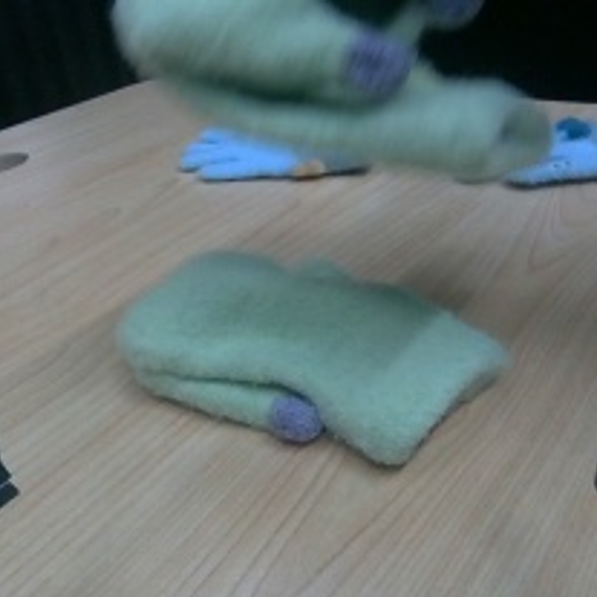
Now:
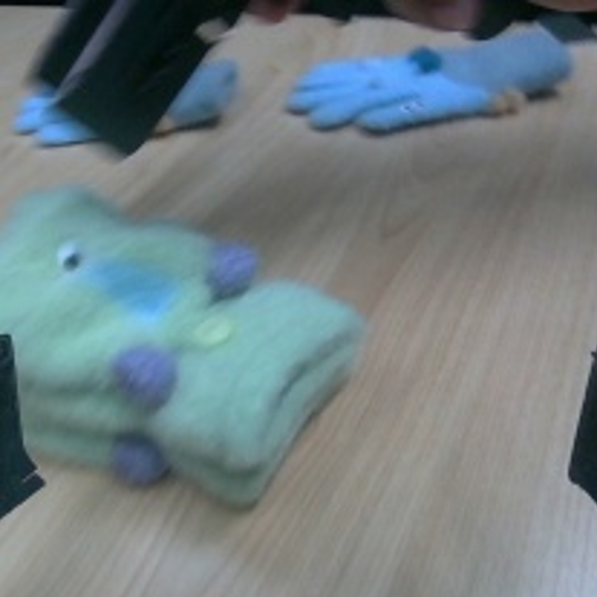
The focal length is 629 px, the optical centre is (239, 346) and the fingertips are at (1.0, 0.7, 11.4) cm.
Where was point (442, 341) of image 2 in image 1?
[594, 358]
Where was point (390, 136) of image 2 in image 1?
[536, 190]
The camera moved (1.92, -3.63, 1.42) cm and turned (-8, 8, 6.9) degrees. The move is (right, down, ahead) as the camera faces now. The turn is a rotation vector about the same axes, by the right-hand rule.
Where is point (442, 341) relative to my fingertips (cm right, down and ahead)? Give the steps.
Match in image 1: (594, 358)
Lens distortion: small
Corrected for the turn = (594, 358) rotated by (8, -8, -6.9) degrees = (483, 236)
Parallax in y = 236 - 341 = -105 px
Pixels from centre = 236 - 346 = -110 px
Depth = (focal length · move down - pixels from centre · move ahead) / parallax = (629 · (-3.63) - (-110) · 1.42) / (-105) = (-2283.27 - (-156.2)) / (-105) = -2127.07 / (-105) = 20.3 cm
Right of the camera = (x - centre x) · depth / focal length = (442 - 239) · 20.3 / 629 = 6.6 cm
Down from the camera = (y - centre y) · depth / focal length = (341 - 346) · 20.3 / 629 = -0.2 cm
Offset = (right, down, depth) - fingertips = (6.6, -0.2, 20.3) - (1.0, 0.7, 11.4) = (5.6, -0.9, 8.9) cm
Would closing now pinch that exact spot? no
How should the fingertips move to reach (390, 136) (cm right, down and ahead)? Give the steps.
Match in image 1: (536, 190)
Lens distortion: small
Corrected for the turn = (536, 190) rotated by (8, -8, -6.9) degrees = (421, 74)
Parallax in y = 74 - 136 = -62 px
Pixels from centre = 74 - 346 = -272 px
Depth = (focal length · move down - pixels from centre · move ahead) / parallax = (629 · (-3.63) - (-272) · 1.42) / (-62) = (-2283.27 - (-386.24)) / (-62) = -1897.03 / (-62) = 30.6 cm
Right of the camera = (x - centre x) · depth / focal length = (390 - 239) · 30.6 / 629 = 7.3 cm
Down from the camera = (y - centre y) · depth / focal length = (136 - 346) · 30.6 / 629 = -10.2 cm
Offset = (right, down, depth) - fingertips = (7.3, -10.2, 30.6) - (1.0, 0.7, 11.4) = (6.3, -10.9, 19.2) cm
Would closing now pinch that exact spot? no
